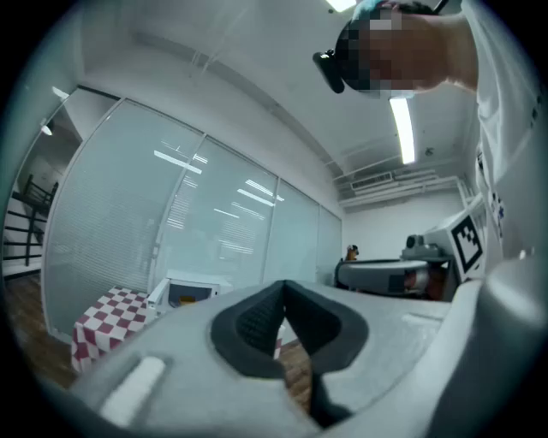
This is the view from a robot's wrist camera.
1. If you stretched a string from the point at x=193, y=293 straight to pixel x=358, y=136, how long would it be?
349 cm
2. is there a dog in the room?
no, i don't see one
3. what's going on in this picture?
it's a fisheye view from a gripper in a white room with frosted glass panels, a checkered cloth on the left, and a person wearing headgear leaning in at the upper right.
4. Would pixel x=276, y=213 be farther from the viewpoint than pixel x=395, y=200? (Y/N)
N
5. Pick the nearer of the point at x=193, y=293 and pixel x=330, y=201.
the point at x=193, y=293
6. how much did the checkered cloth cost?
can't tell from the photo
